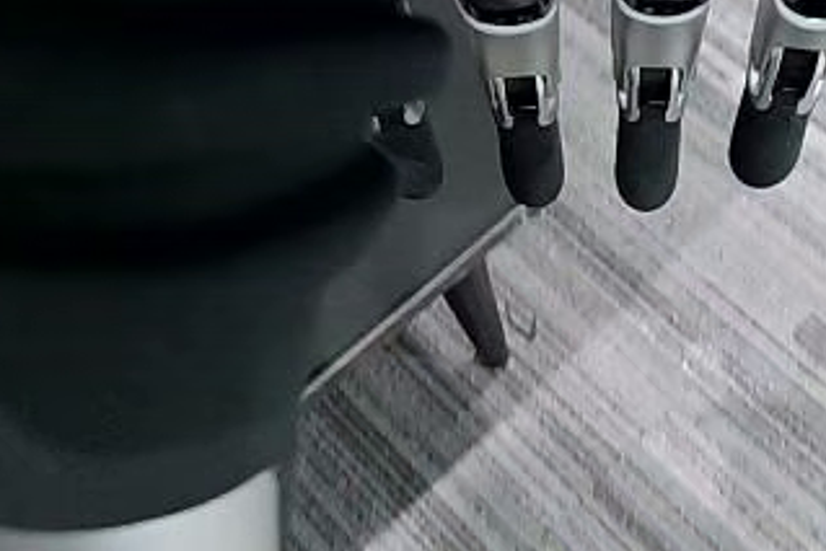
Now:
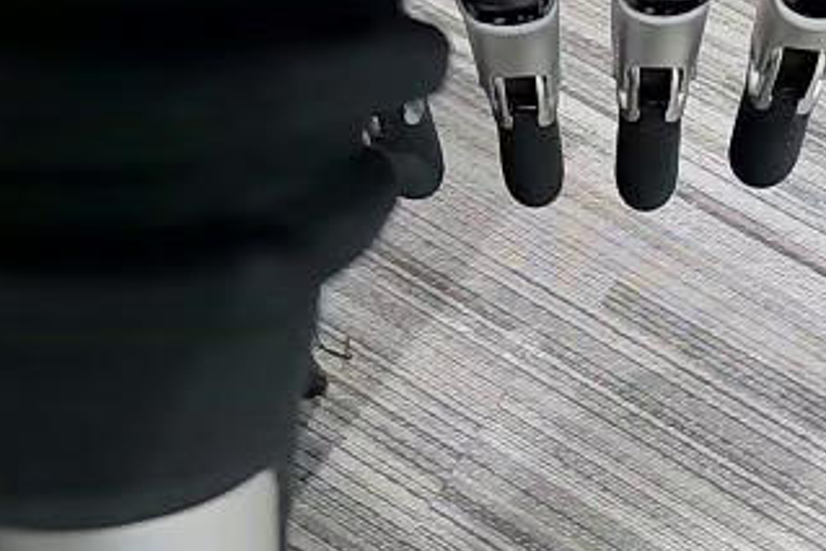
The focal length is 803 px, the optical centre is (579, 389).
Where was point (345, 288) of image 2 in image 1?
[542, 270]
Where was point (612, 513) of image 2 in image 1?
out of view
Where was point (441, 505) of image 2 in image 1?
[591, 501]
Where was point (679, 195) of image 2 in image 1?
out of view
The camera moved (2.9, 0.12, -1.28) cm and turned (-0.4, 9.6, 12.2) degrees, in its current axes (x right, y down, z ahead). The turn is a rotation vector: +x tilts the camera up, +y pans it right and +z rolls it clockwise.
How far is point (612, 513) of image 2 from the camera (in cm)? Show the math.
Same point in image 1: out of view, so can't triangulate
Depth ~ 59.3 cm
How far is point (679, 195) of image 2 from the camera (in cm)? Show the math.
Same point in image 1: out of view, so can't triangulate
Depth ~ 68.5 cm
